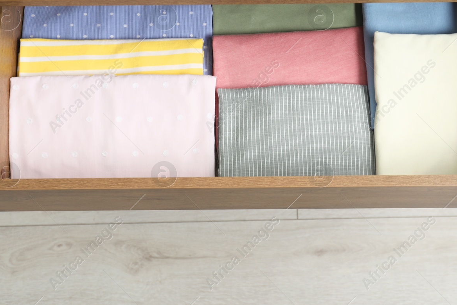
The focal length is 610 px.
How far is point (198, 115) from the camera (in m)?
0.758
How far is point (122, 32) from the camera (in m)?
0.812
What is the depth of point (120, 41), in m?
0.798
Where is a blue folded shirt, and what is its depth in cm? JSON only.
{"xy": [122, 24], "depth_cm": 81.3}
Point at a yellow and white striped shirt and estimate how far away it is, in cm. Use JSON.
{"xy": [110, 56], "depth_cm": 78.7}
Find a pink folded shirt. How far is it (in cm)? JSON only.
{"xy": [112, 127], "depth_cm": 74.9}
